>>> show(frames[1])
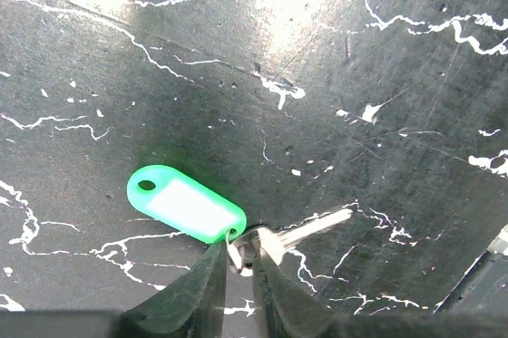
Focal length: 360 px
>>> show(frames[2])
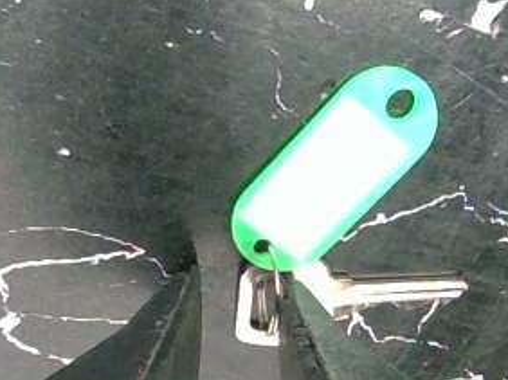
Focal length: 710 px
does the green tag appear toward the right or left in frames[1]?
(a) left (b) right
a
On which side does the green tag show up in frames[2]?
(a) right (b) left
a
